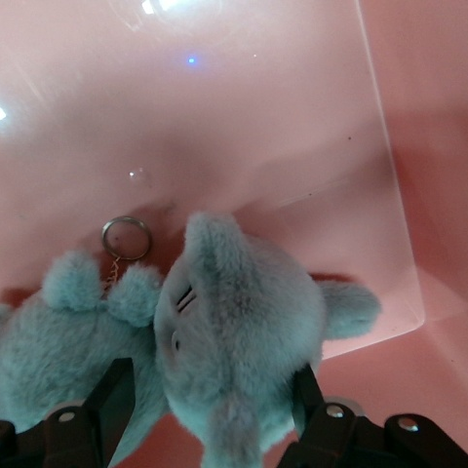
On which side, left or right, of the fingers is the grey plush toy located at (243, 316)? right
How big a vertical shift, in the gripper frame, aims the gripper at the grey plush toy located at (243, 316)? up 0.034 meters
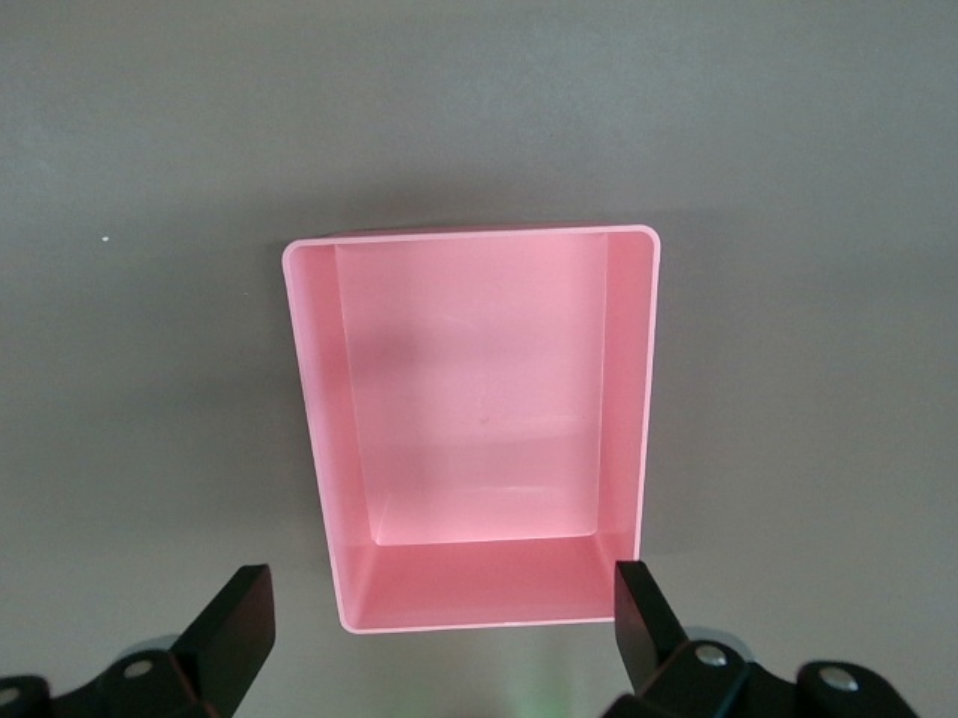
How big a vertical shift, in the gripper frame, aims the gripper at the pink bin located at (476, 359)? up 0.022 meters
